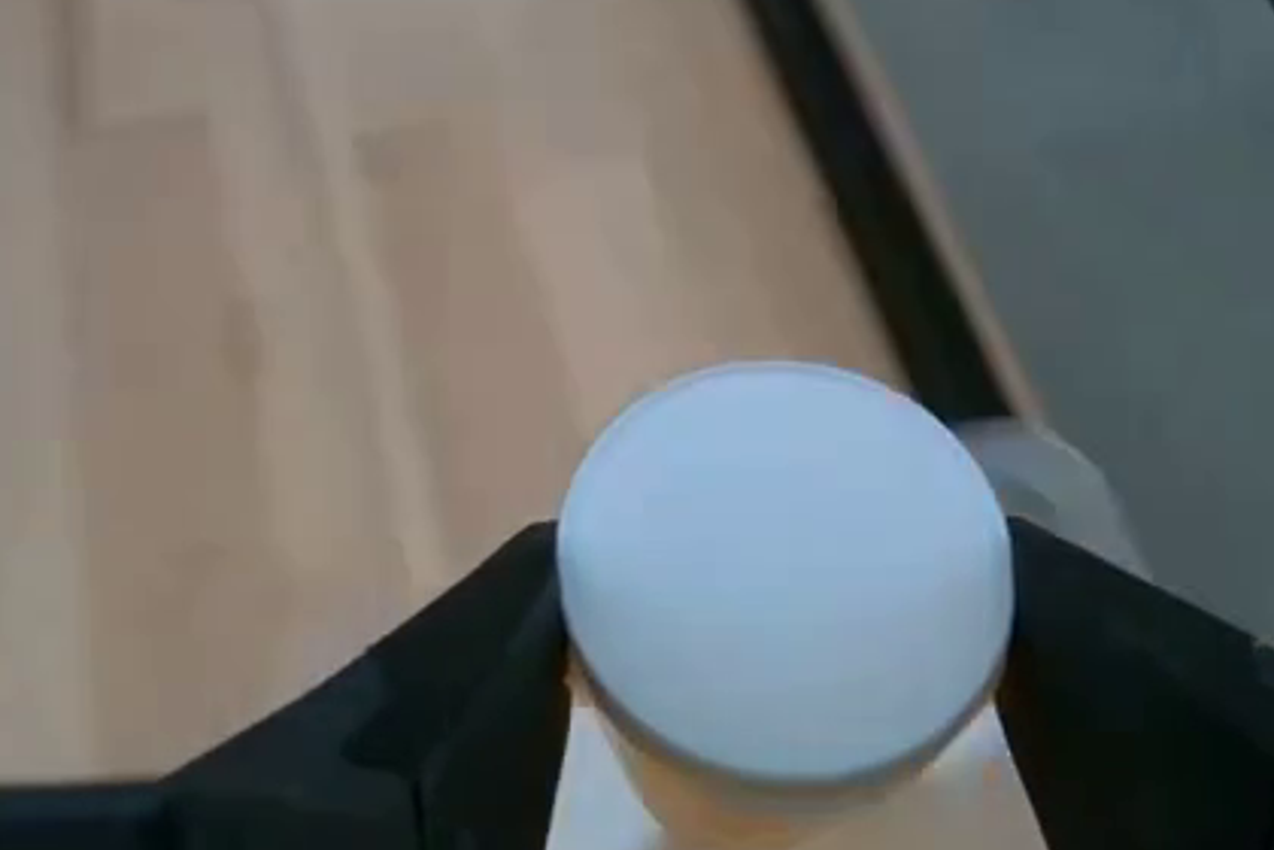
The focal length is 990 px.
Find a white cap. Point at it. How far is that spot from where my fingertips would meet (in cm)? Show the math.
Where the fingertips would meet: pixel (783, 575), depth ~ 10.9 cm
White cap: pixel (784, 529), depth ~ 9.4 cm
Forward = object depth - fingertip depth = 9.4 - 10.9 = -1.5 cm
Right of the fingertips ~ -0.1 cm
Down from the fingertips ~ -0.7 cm
Straight-line distance = sqrt(forward**2 + right**2 + down**2) = sqrt((-1.5)**2 + (-0.1)**2 + (-0.7)**2) = 1.7 cm
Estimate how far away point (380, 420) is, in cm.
28.5
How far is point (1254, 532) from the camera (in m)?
1.028
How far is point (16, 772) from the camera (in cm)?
24.1
